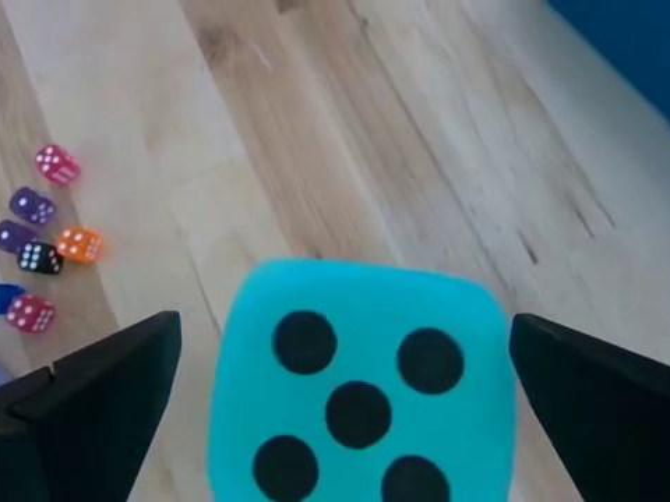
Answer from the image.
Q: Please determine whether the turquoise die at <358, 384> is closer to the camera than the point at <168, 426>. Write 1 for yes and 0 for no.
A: 1
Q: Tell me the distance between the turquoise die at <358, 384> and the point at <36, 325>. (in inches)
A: My estimate is 6.3in.
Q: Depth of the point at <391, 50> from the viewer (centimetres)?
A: Depth: 21.9cm.
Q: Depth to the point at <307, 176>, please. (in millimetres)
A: I'd say 210mm.
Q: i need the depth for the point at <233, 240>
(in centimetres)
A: I'd say 20.6cm.
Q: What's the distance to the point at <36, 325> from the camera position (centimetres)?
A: About 19.4cm.
